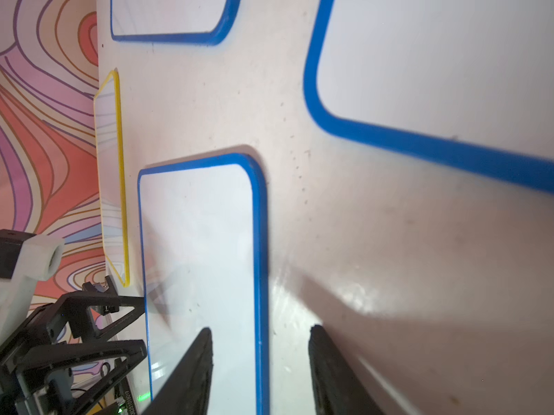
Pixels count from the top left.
Q1. How far is the yellow-framed whiteboard seen at <107, 97> from me, looking through this camera in cm?
A1. 36.2 cm

Q2. Identify whether the yellow-framed whiteboard seen at <107, 97> is left or right of the gripper in the image.
A2. left

Q3. From the end effector's own viewpoint, up or down to point at the yellow-framed whiteboard seen at <107, 97>?
A3. up

